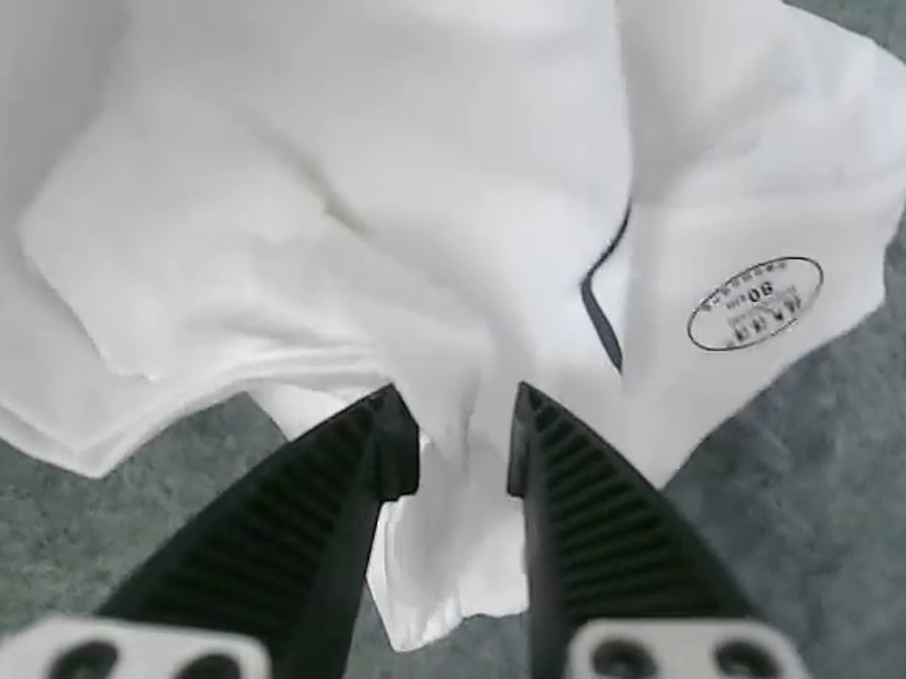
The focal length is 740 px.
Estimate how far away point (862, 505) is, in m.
0.23
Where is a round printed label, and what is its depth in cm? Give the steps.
Position in the image: (768, 297)
Edge pixels: (693, 342), (819, 266)
Size in the image = sqrt((819 - 693)**2 + (342 - 266)**2) = 147 px
Real size ~ 3.2 cm
Distance from the camera = focal length * real size / size in the image = 740 * 3.2 / 147 = 16.1 cm
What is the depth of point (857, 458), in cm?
22.6
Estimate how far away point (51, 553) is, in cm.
19.1
